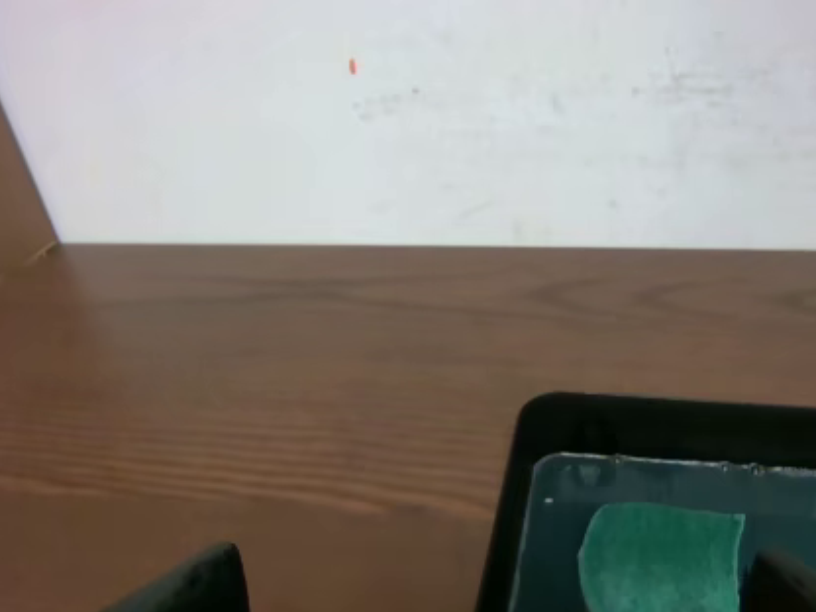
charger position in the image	Not in frame
